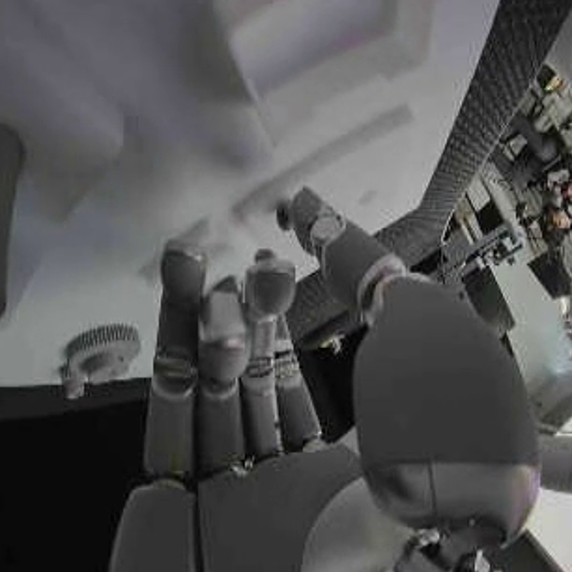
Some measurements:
Let me know the depth of point x=350, y=45. Answer in cm. approx. 8.2 cm
Is point x=116, y=316 less than 40 cm out from the lens? yes
What's the camera's distance to point x=528, y=131 in cm? approx. 141.9 cm
Range to point x=242, y=202 in cm? approx. 14.1 cm
Give the 3D distance separating point x=350, y=45 and point x=460, y=51. Answer in cm. approx. 7.5 cm
